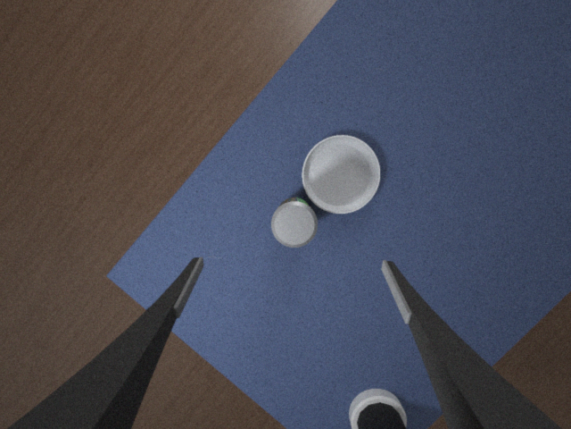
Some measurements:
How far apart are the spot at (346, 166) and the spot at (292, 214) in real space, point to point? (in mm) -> 166 mm
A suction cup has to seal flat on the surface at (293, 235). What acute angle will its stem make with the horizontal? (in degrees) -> 90 degrees
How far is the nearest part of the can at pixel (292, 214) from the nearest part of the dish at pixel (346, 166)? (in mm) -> 8 mm
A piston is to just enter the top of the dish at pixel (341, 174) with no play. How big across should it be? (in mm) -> 112 mm
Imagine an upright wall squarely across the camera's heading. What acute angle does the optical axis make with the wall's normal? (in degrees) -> 84 degrees
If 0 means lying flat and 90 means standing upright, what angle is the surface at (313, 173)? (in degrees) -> 1 degree
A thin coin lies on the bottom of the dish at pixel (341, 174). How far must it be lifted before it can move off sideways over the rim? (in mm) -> 15 mm
